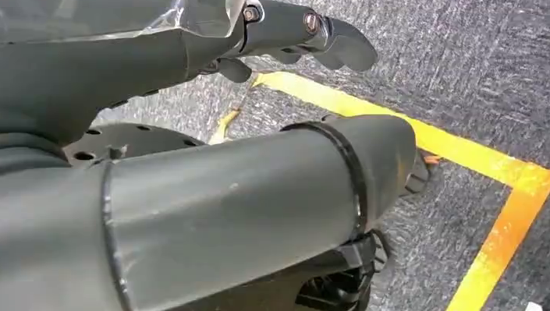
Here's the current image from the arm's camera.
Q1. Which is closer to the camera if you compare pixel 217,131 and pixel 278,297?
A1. Pixel 278,297.

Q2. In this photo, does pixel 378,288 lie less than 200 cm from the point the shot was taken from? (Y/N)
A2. Y.

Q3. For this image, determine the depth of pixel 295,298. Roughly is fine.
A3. 23 cm.

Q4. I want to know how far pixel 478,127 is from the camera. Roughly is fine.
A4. 55 cm.

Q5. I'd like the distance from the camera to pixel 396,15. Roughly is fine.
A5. 61 cm.

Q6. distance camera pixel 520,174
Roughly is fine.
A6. 52 cm.

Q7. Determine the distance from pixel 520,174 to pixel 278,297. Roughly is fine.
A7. 50 cm.

